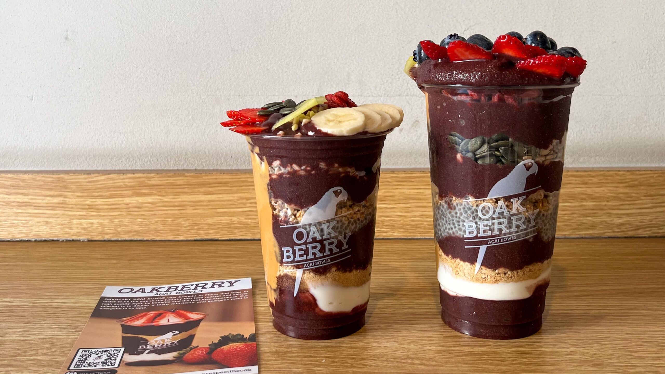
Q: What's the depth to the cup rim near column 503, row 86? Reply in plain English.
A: From the viewpoint of this photo, the cup rim near column 503, row 86 is 0.554 meters away.
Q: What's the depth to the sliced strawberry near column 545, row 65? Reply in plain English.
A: From the viewpoint of this photo, the sliced strawberry near column 545, row 65 is 0.544 meters away.
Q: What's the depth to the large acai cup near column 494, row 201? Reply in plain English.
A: From the viewpoint of this photo, the large acai cup near column 494, row 201 is 0.580 meters away.
